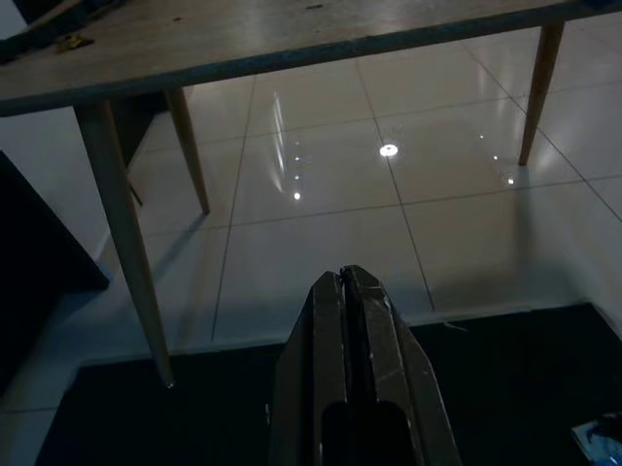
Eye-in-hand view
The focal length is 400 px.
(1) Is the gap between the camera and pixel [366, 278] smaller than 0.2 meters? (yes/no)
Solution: yes
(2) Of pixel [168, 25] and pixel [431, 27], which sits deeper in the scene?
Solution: Pixel [168, 25] is farther.
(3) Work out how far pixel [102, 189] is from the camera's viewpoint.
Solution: About 0.603 meters.
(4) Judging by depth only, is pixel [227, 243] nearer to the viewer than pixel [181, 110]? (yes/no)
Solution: no
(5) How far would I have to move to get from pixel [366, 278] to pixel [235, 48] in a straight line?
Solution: About 0.408 meters.
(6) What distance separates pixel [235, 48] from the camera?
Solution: About 0.427 meters.
